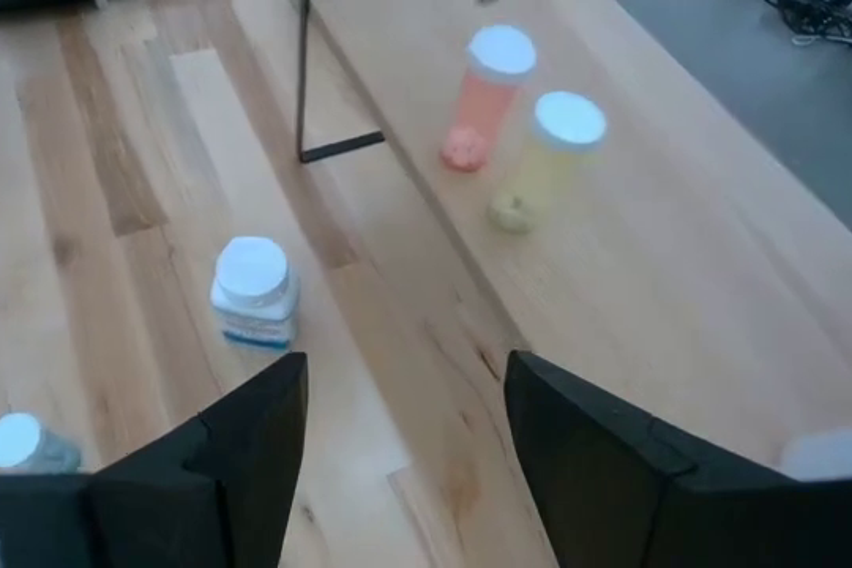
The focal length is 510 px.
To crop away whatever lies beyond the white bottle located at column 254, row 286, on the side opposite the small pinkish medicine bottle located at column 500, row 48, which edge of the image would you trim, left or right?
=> left
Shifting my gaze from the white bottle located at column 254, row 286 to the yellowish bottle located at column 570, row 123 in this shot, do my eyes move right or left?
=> right
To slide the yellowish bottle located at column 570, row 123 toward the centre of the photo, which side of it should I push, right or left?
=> right
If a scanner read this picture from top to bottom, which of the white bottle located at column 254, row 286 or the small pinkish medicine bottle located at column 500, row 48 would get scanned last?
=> the white bottle
